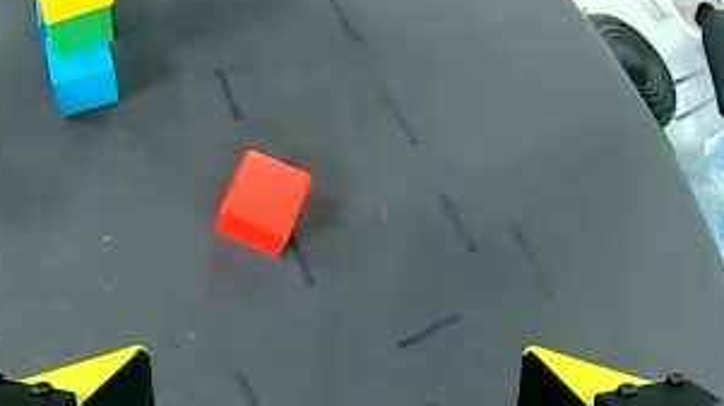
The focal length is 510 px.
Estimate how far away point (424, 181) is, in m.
0.263
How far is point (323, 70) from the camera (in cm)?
27.4
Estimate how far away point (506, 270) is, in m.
0.255
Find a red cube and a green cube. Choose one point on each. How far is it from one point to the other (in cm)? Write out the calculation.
Red cube: at (260, 207), depth ≈ 20.2 cm
Green cube: at (85, 32), depth ≈ 18.7 cm
Offset in the image plane ≈ 10.6 cm
Depth offset = 20.2 - 18.7 = 1.5 cm
Total distance = √(offset in the image plane² + depth offset²) = √(10.6² + 1.5²) = 10.7 cm
